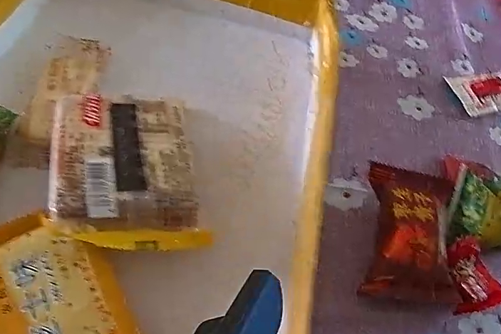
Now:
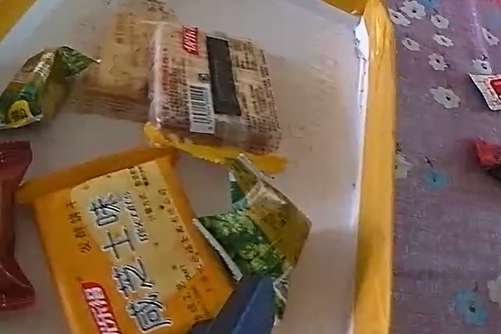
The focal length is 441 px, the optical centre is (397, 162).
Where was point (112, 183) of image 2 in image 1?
[31, 242]
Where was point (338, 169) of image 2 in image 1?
[278, 204]
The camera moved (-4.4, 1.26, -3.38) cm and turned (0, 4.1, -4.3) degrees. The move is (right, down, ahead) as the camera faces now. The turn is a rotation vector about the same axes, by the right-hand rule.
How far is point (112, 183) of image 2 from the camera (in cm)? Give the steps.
Match in image 1: (31, 242)
Lens distortion: too large to triangulate
Depth ~ 15.6 cm
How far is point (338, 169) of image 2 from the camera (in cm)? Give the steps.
Match in image 1: (278, 204)
Lens distortion: small
With the camera's turn undone = (278, 204) rotated by (0, -4.1, 4.3) degrees = (241, 195)
Disparity in x = 241 - 338 = -97 px
Pixels from centre = 241 - 397 = -156 px
Depth = (focal length * move right - pixels from centre * move ahead) / disparity = (441 * (-4.4) - (-156) * (-3.38)) / (-97) = (-1940.4 - 527.28) / (-97) = -2467.68 / (-97) = 25.4 cm
